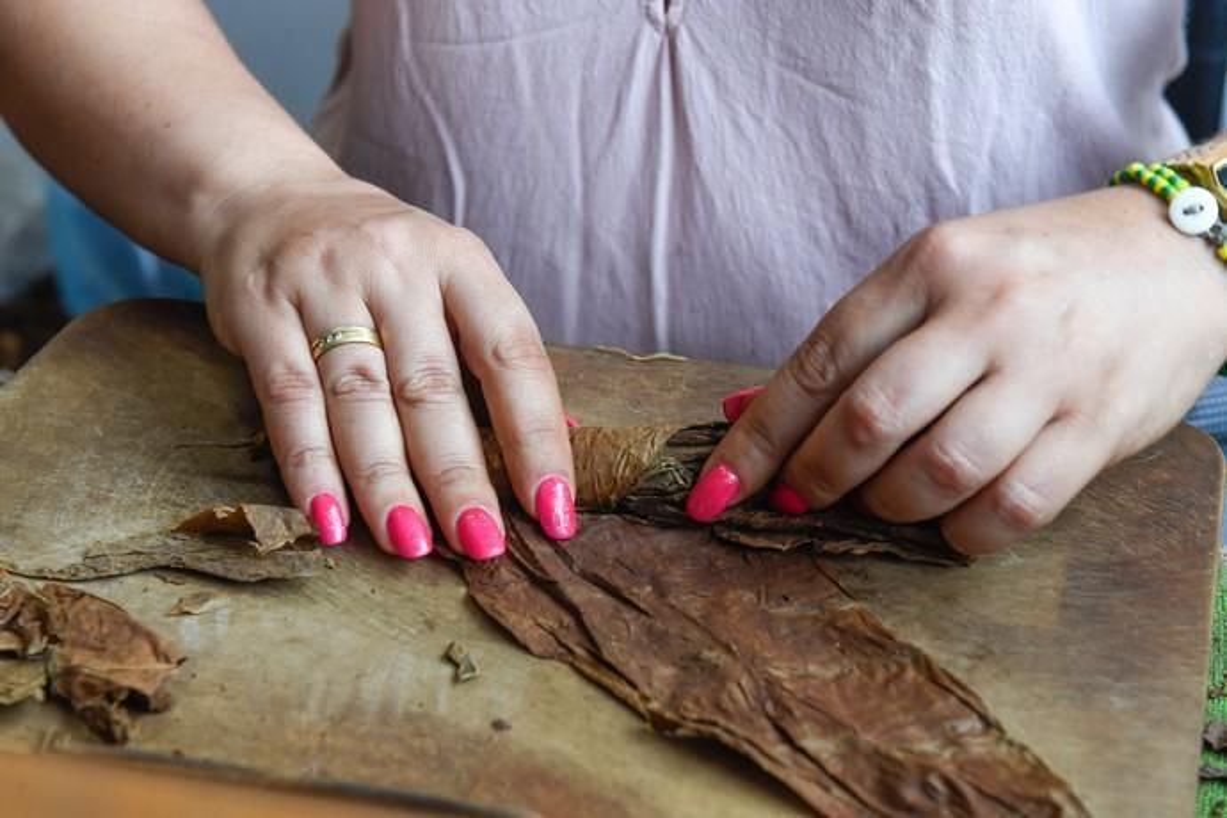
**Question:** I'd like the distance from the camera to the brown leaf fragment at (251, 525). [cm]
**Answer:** 76.2 cm

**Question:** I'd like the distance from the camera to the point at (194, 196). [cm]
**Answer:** 89.0 cm

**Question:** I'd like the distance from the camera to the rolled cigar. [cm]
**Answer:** 79.9 cm

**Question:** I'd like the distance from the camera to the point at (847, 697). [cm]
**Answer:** 71.2 cm

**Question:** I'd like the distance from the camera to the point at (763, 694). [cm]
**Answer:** 71.0 cm

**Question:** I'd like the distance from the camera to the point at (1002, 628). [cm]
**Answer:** 74.9 cm

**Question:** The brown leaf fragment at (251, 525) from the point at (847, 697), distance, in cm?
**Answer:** 20.4 cm

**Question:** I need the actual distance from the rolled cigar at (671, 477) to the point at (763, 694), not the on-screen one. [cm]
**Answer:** 11.3 cm

